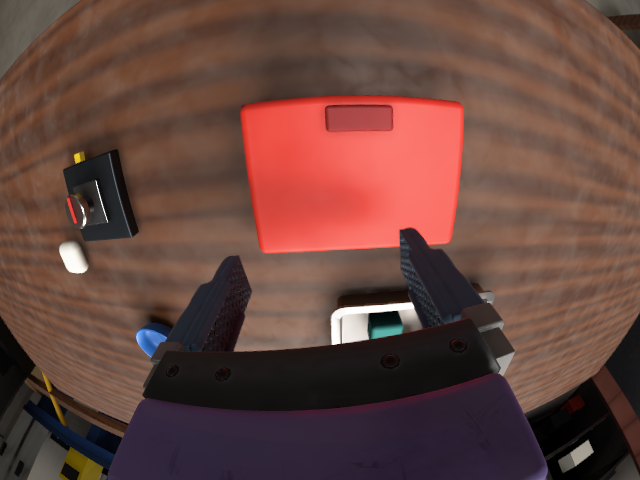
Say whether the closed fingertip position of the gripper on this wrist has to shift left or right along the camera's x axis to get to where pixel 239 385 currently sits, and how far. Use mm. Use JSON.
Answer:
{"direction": "left", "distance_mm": 21}

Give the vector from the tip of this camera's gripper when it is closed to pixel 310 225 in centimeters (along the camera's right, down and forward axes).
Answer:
(-0.8, -2.6, 6.1)

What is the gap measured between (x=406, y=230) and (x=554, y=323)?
21.21 inches

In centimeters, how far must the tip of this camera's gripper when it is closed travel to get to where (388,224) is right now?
8.7

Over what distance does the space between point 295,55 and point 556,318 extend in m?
0.638

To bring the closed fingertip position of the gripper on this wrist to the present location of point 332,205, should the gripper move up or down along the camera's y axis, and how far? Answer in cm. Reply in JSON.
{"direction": "up", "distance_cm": 4.1}

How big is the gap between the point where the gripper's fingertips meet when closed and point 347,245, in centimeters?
7.3

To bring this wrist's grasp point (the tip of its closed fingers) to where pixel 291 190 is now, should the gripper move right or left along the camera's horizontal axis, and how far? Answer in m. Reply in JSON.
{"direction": "left", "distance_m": 0.023}

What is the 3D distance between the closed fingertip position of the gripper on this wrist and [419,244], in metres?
0.059

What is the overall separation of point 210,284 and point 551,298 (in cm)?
53.5

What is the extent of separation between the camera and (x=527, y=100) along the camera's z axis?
198 millimetres

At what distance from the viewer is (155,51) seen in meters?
0.180

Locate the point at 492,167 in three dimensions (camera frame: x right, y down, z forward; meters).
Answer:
(0.194, -0.082, 0.238)

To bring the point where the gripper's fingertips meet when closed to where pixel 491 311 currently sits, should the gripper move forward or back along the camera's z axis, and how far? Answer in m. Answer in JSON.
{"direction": "back", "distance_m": 0.083}

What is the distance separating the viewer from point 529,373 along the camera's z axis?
1.501ft

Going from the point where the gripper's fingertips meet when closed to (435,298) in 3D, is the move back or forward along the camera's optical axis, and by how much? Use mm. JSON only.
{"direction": "back", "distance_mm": 66}

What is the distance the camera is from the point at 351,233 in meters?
0.217

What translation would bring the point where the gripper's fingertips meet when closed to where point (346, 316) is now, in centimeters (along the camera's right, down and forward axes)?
(3.4, 8.6, 17.3)

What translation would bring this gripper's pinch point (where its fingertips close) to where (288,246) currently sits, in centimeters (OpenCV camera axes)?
(-2.8, -0.8, 7.0)

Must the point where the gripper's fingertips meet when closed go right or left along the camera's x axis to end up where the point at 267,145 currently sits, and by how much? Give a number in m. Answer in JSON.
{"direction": "left", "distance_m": 0.040}
